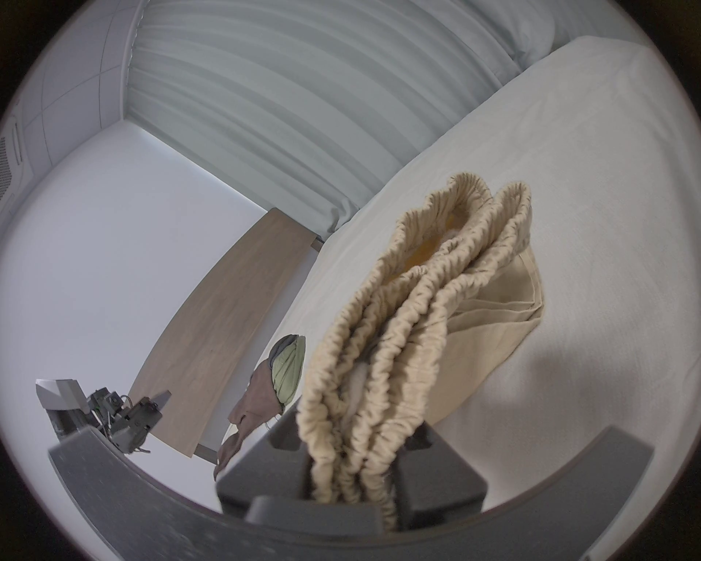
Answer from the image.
estimated depth of the point at [223, 310]:
33.4 inches
shallower of the point at [235, 366] and the point at [318, 234]:
the point at [235, 366]
the point at [304, 263]-the point at [419, 131] closer to camera:
the point at [419, 131]
range the point at [419, 131] to the point at [235, 366]:
54.8 inches
line length the point at [200, 252] to the point at [251, 253]:
12.3 inches
